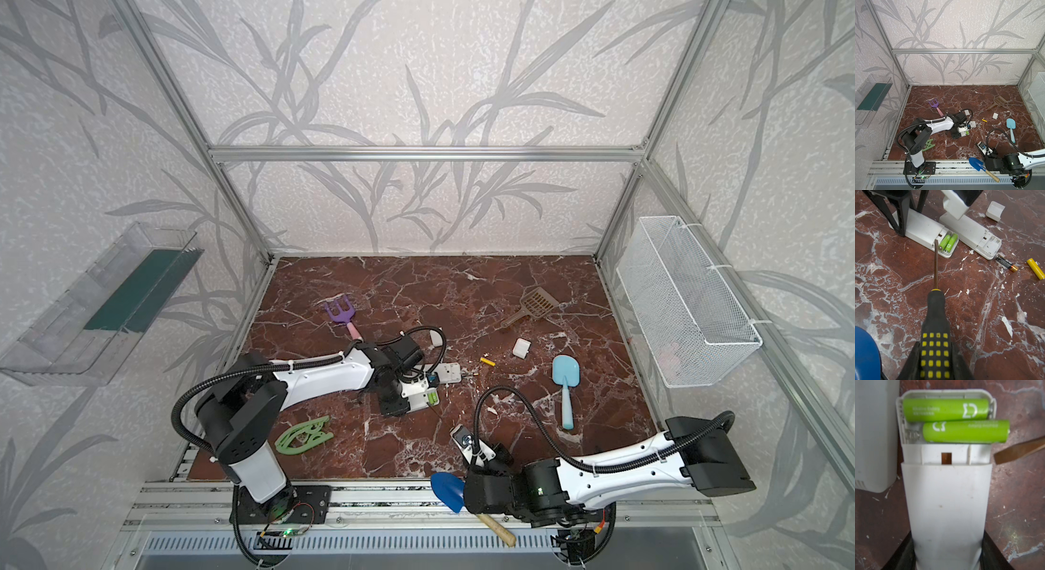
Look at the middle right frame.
Query: What depth does the camera see point (878,220) at? I need it in m. Number only.
Result: 0.189
Query: Find the distance between the black battery located at (1006,263) and the camera. I need it in m. Number only.
Result: 0.222
Query: How far does the yellow battery located at (1036,268) lie from the point of view of this shot? I need it in m. Number only.
Result: 0.236
Query: how much behind point (939,370) is point (911,308)
I need it in m. Number only.
Result: 0.082
Query: Let me know the depth of point (1029,212). I need it in m. Number only.
Result: 0.345
Query: Looking at this photo, what's the depth of point (896,343)? I need it in m. Number only.
Result: 0.122
Query: Which has the larger depth value, point (928,275) or point (1040,310)?
Result: point (1040,310)
